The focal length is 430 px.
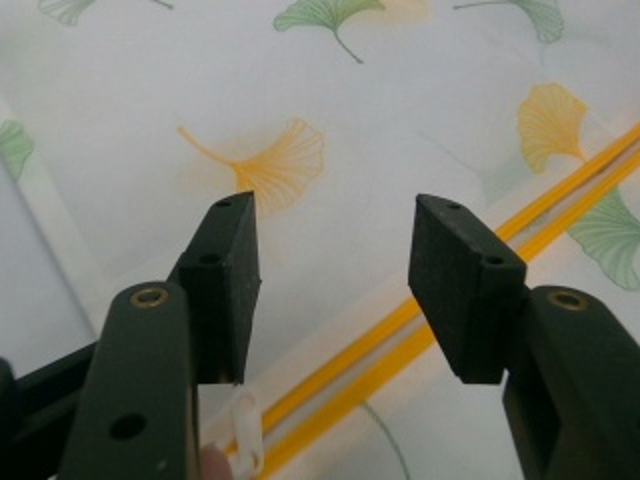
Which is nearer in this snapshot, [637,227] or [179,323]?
[179,323]

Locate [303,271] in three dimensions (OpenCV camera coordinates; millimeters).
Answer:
(-6, 10, 140)

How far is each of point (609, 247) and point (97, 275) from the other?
176 millimetres

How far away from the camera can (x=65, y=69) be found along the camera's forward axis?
6.65 inches

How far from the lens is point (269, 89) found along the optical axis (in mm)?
177

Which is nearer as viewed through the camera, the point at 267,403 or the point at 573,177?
the point at 267,403

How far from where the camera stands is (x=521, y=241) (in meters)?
0.157

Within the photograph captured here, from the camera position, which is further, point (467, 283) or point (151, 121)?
point (151, 121)

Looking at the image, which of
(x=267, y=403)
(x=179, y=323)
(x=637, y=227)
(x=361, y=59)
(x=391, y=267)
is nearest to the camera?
(x=179, y=323)

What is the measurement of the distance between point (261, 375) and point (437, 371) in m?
0.052

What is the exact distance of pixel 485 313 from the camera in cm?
7.8

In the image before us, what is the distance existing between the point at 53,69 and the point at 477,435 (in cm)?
20.0

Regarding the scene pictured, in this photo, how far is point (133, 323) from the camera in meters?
0.065

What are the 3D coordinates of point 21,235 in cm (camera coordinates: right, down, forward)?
(-9.5, -0.2, 13.3)

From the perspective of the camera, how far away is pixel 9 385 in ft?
0.183

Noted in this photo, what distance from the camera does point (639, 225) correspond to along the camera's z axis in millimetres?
167

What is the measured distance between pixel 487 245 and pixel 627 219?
0.122 meters

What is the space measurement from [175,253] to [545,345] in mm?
108

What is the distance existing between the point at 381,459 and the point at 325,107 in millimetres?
129

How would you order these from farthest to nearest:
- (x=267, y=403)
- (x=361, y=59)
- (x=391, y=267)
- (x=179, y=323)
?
(x=361, y=59) → (x=391, y=267) → (x=267, y=403) → (x=179, y=323)

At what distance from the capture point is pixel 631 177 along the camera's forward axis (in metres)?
0.179

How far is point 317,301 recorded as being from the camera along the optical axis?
0.136 metres

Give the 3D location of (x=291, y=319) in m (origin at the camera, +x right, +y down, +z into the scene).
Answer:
(-0.009, 0.024, 0.132)
